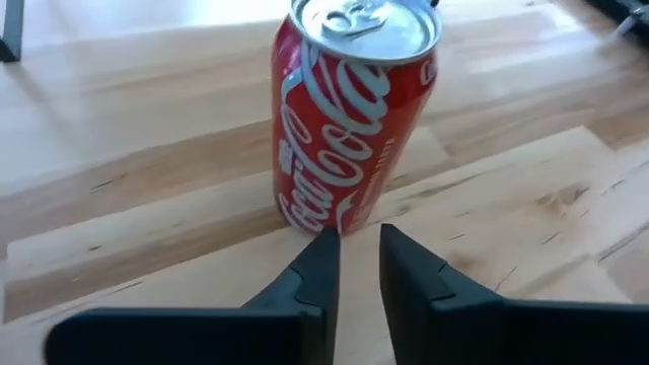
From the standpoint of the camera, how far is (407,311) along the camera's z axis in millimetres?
74

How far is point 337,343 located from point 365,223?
7.3 centimetres

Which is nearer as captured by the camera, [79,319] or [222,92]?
[79,319]

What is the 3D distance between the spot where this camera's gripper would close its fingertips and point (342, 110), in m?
0.045

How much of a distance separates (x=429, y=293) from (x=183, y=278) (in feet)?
0.504

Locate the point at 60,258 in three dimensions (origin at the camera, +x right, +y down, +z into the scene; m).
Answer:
(-0.144, 0.039, 0.175)

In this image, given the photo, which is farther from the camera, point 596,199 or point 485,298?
point 596,199

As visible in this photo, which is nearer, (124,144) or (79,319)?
(79,319)

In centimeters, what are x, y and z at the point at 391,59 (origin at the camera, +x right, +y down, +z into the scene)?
(2.0, -3.9, 10.2)

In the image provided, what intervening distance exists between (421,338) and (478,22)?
1.317 ft

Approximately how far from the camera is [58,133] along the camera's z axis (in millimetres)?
219

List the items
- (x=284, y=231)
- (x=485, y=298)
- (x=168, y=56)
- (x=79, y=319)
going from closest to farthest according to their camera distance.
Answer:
(x=79, y=319), (x=485, y=298), (x=284, y=231), (x=168, y=56)

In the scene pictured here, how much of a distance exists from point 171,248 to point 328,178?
0.346ft

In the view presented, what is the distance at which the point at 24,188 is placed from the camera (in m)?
0.195

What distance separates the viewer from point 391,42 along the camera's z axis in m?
0.107

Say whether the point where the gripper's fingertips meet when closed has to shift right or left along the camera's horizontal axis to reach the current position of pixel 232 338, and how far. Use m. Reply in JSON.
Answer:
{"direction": "left", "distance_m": 0.021}

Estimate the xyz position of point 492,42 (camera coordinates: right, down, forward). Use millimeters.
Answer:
(178, -154, 350)

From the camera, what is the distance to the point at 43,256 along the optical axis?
0.175 m

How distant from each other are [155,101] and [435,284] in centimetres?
24.8

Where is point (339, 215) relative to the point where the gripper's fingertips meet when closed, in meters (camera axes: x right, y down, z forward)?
(-0.004, -0.003, 0.062)

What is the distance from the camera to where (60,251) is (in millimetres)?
177

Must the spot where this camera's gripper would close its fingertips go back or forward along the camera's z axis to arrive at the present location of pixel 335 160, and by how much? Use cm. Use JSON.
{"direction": "forward", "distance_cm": 2.3}

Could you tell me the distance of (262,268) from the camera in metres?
0.186

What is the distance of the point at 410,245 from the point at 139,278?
15.4cm

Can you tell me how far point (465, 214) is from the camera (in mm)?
224

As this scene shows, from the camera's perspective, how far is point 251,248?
19.2 cm

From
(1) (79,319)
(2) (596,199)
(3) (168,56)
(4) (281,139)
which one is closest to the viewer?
(1) (79,319)
